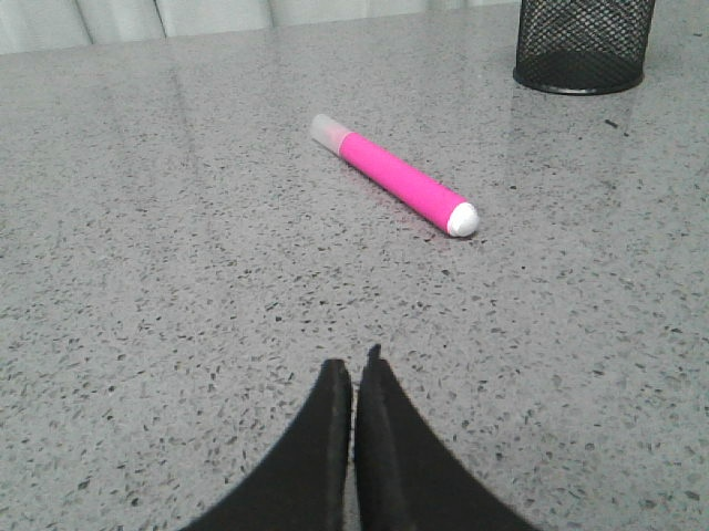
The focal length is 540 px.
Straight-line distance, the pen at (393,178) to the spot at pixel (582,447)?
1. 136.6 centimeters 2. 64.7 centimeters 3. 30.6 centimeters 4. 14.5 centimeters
4
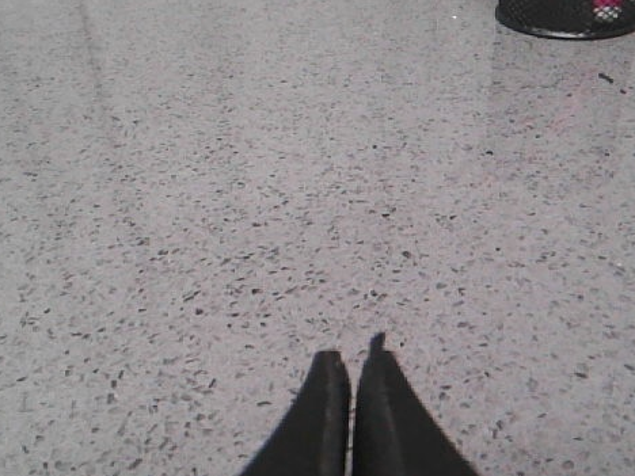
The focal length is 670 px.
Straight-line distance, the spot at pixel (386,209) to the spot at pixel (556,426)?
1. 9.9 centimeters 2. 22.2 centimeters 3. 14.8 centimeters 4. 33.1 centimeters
1
